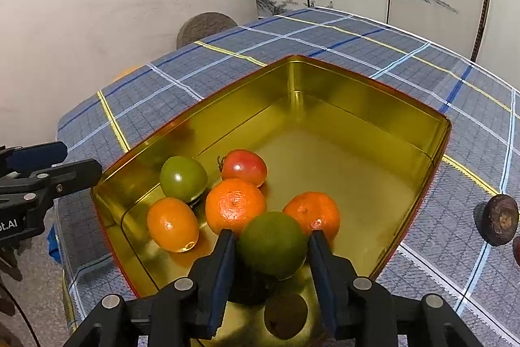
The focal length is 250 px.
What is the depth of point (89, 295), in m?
0.136
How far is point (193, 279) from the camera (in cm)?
8.0
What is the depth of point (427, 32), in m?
0.688
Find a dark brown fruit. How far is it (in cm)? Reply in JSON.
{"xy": [286, 311], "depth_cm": 11.5}
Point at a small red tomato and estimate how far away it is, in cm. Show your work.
Position in the image: (243, 165)
Edge pixels: (218, 161), (267, 171)
Size in the image = sqrt((267 - 218)^2 + (171 - 161)^2) = 50 px
Real size: about 3.8 cm
Distance = focal length * real size / size in the image = 250 * 3.8 / 50 = 19.0 cm
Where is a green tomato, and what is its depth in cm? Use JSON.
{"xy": [183, 176], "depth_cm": 16.9}
